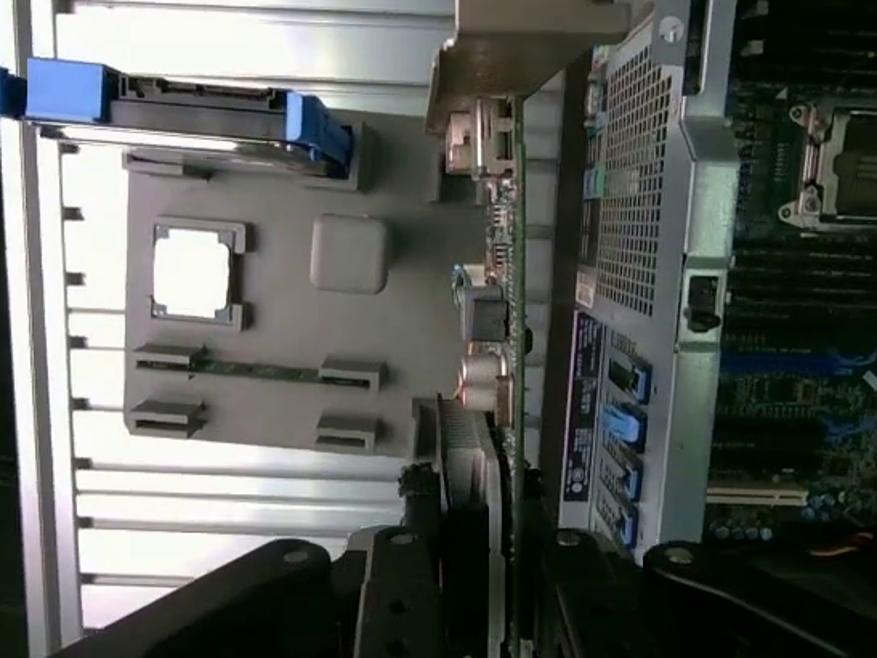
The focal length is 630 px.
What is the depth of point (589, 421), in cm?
38.5
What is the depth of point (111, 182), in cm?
38.0
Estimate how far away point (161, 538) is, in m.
0.413
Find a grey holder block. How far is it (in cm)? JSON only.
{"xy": [339, 434], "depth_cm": 37.4}
